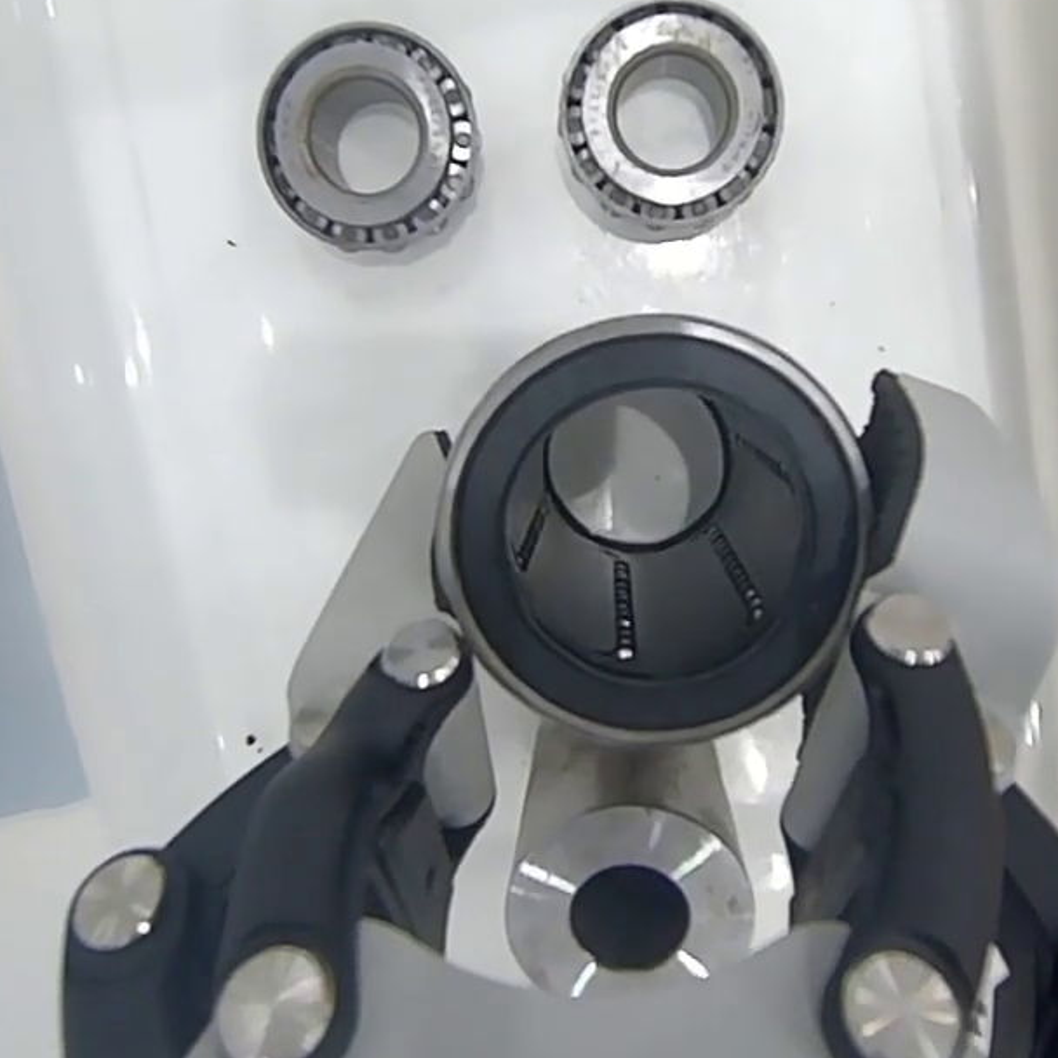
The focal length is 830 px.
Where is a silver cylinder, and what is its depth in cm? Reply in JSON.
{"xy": [629, 897], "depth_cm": 12.2}
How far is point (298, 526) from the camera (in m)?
0.165
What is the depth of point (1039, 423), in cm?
15.9
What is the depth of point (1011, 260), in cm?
15.6
